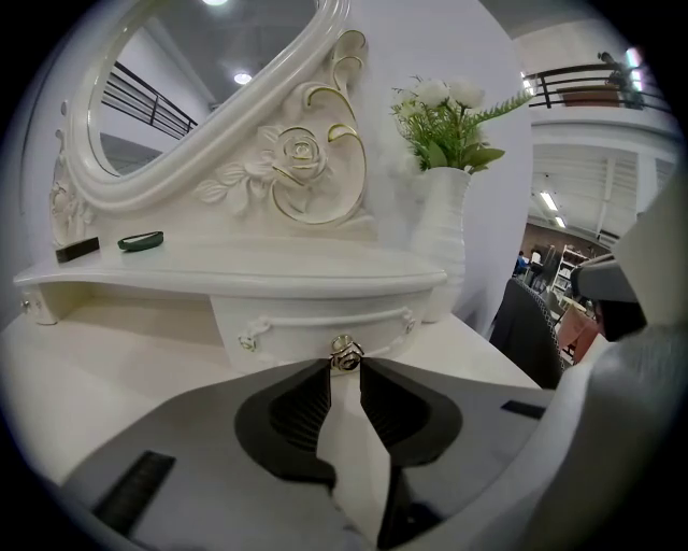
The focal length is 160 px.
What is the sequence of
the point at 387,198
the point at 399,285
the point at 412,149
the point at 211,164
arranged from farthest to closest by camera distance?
the point at 387,198 → the point at 412,149 → the point at 211,164 → the point at 399,285

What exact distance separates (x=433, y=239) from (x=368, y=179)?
0.135m

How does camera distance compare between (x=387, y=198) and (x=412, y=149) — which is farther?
(x=387, y=198)

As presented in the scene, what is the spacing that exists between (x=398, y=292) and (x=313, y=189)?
0.522 feet

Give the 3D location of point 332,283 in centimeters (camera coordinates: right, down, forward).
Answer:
(-0.6, 0.4, 8.8)

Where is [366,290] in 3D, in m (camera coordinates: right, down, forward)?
(0.013, 0.009, 0.094)

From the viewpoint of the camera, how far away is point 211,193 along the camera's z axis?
0.152 m

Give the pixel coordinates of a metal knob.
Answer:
(346, 352)

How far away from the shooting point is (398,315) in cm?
11.9

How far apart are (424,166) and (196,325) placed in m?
0.371

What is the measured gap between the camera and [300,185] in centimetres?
17.1

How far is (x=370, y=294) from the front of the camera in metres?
0.096

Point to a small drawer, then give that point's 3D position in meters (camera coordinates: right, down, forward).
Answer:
(282, 325), at (-0.038, 0.031, 0.093)

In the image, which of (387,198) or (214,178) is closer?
(214,178)

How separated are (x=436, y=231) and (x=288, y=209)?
18.1 cm

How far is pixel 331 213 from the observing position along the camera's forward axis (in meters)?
0.200

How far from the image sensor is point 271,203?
17.5cm

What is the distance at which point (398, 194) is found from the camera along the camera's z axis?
0.814 feet

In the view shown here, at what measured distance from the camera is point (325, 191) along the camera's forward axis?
19.0 cm
